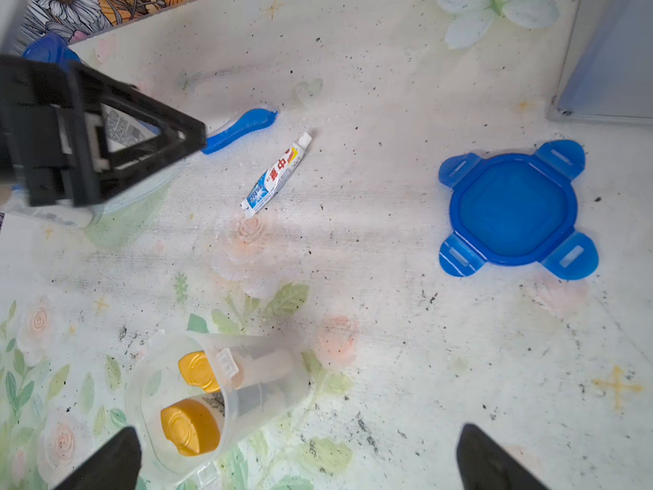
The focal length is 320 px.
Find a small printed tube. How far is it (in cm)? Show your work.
Pixel: (271, 182)
Endpoints: (244, 212), (311, 137)
Apparent size = √((311 - 244)² + (212 - 137)²) = 101 px
Real size ≈ 10.7 cm
Distance = focal length × real size / apparent size = 320 × 10.7 / 101 = 33.9 cm
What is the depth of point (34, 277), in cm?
51.2
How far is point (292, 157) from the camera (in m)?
0.336
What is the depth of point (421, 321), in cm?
27.5
